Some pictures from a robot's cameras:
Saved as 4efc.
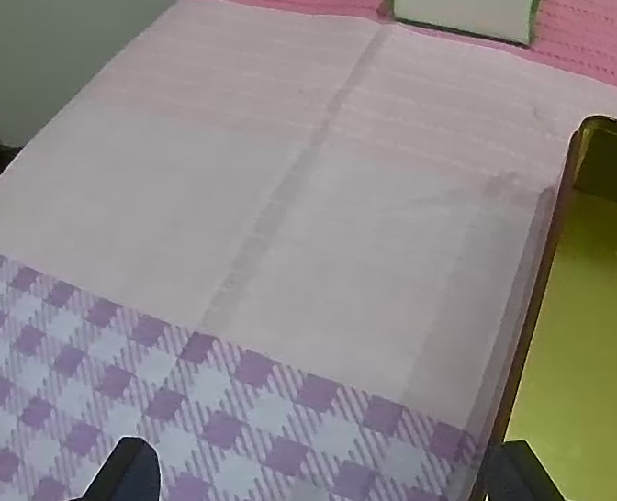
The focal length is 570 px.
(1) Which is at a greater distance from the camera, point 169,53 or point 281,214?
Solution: Point 169,53
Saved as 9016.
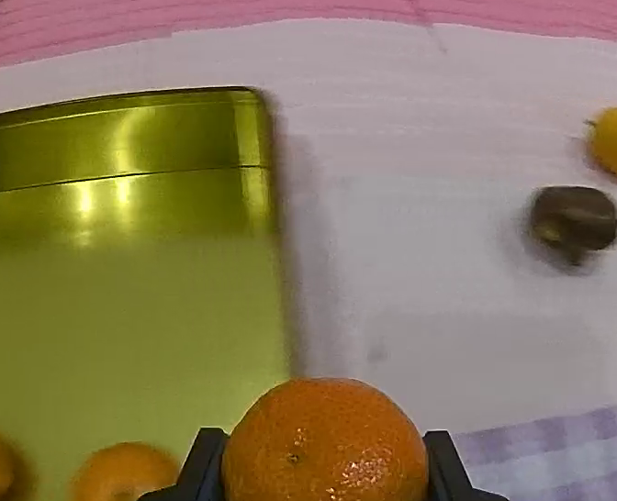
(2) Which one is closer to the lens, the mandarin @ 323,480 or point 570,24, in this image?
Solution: The mandarin @ 323,480
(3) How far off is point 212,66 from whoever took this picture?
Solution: About 29.7 centimeters
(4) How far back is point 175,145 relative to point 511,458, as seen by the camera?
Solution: About 5.2 centimeters
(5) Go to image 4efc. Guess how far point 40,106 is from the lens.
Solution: About 83.6 centimeters
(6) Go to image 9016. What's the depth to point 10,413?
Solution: About 18.6 centimeters
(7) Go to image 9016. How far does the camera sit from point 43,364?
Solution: About 19.8 centimeters
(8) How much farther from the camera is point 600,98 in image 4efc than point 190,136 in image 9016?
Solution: 7.4 centimeters
